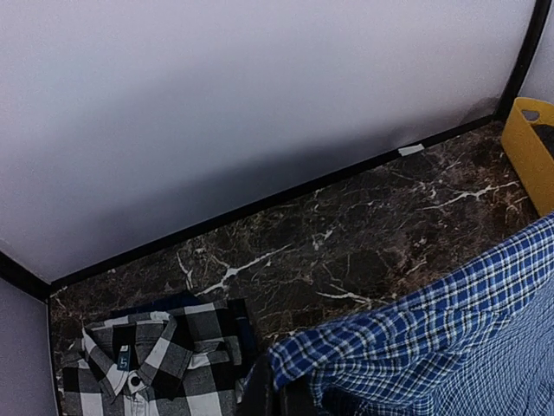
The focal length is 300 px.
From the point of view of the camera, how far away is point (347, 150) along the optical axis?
0.52 meters

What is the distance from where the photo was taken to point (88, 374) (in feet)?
1.00

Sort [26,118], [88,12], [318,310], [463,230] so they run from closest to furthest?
[88,12] → [26,118] → [318,310] → [463,230]

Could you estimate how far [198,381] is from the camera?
304 mm

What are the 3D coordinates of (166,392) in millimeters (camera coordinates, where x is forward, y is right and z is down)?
(288, -121, 214)

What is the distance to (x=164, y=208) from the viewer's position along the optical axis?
458 millimetres

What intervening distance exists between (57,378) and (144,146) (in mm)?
409

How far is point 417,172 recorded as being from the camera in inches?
20.31

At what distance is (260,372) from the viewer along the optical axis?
78mm

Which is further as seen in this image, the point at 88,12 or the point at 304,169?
the point at 304,169

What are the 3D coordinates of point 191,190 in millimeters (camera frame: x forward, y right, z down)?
(452, -121, -29)

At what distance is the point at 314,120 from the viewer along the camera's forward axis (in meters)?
0.44

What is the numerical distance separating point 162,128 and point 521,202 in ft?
2.16

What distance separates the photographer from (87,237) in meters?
0.43

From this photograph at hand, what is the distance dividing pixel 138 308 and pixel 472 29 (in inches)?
29.60

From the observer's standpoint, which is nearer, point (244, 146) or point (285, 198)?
point (244, 146)

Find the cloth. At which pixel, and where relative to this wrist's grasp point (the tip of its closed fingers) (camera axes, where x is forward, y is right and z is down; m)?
(415, 347), offset (-0.006, 0.048, -0.006)

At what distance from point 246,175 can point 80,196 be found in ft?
0.86
